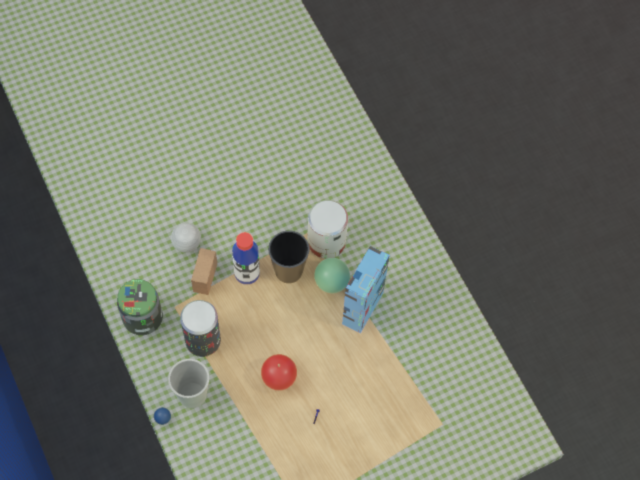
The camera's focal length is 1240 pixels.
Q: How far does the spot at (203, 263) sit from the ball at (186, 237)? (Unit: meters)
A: 0.06
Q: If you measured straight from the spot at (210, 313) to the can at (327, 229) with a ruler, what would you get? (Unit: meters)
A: 0.27
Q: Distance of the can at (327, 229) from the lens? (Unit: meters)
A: 2.28
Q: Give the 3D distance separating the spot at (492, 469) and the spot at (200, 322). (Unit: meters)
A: 0.58
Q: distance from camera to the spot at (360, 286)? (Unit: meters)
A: 2.16
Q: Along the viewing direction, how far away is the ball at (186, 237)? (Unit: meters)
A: 2.32
